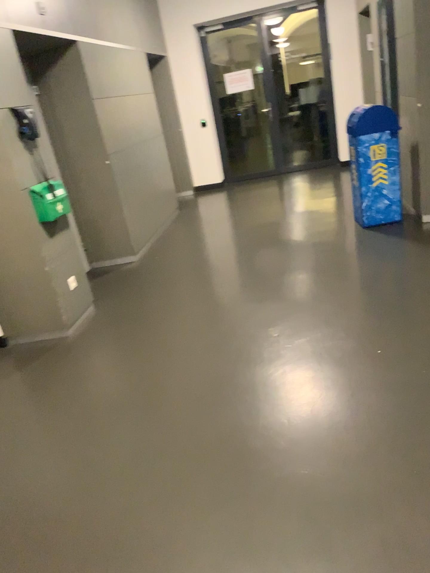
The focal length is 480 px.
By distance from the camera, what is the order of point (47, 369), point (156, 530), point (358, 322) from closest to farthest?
point (156, 530)
point (358, 322)
point (47, 369)

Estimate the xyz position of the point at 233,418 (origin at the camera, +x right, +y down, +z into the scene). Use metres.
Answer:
(0.09, 0.65, 2.25)

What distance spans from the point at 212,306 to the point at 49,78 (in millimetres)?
2586

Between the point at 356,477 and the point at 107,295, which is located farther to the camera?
the point at 107,295

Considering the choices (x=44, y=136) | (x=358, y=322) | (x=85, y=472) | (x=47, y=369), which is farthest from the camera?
(x=44, y=136)

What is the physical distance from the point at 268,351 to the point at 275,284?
98 cm

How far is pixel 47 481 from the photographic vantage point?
6.91ft

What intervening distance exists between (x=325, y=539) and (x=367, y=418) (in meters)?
0.63

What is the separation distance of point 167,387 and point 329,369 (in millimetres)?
867

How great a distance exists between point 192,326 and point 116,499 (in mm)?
1459

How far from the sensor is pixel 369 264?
3652 mm

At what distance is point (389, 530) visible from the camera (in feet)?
5.11

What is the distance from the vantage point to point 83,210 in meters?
4.68

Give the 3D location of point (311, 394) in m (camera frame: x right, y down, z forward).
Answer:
(0.47, 0.55, 2.31)

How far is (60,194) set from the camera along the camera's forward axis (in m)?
3.42

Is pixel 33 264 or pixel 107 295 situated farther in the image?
pixel 107 295

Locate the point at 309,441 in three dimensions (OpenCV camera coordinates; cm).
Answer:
(40, 68, 201)

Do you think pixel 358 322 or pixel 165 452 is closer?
pixel 165 452

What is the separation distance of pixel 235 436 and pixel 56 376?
4.55ft

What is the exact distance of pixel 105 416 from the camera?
8.13 ft

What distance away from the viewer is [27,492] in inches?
81.3

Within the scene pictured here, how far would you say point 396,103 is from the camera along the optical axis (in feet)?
13.6

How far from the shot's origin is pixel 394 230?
428 cm
